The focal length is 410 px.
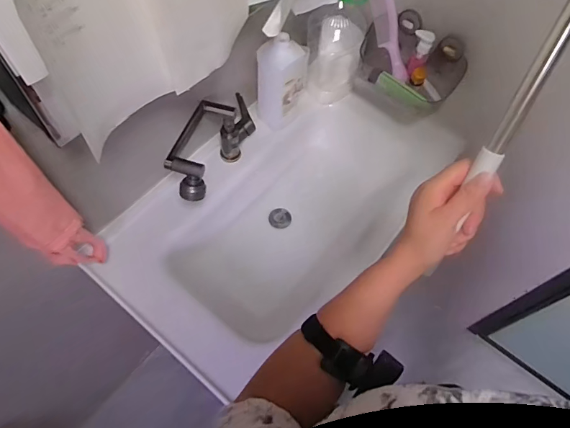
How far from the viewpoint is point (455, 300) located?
158.3 cm

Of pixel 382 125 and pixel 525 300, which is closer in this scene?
pixel 382 125

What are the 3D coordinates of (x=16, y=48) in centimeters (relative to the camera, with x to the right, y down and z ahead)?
(-25.5, -15.7, 39.4)

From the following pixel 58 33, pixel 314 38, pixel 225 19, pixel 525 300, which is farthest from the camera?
pixel 525 300

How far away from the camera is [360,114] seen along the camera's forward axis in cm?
107.0

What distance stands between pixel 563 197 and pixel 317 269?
92.4 cm

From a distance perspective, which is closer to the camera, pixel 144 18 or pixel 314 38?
pixel 144 18

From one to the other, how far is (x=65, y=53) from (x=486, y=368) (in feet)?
5.46

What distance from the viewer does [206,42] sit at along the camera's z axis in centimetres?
58.9

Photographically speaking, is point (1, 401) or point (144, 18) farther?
point (1, 401)

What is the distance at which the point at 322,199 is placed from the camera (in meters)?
1.07

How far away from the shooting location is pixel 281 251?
40.13 inches

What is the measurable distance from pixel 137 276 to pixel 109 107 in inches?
15.49

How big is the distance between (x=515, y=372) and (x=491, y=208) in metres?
0.60

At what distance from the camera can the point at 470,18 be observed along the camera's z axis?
828mm

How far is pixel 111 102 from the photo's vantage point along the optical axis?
1.737ft

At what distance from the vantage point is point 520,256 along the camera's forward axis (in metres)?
1.48

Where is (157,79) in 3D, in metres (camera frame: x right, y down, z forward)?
(-0.176, -0.186, 0.573)

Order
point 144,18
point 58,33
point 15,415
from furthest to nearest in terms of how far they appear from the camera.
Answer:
point 15,415, point 144,18, point 58,33

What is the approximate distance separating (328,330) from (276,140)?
675 millimetres

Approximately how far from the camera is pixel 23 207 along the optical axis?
56.1cm

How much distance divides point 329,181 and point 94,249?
579 millimetres

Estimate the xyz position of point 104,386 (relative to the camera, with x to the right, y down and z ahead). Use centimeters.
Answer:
(-61.3, 58.7, 140.8)
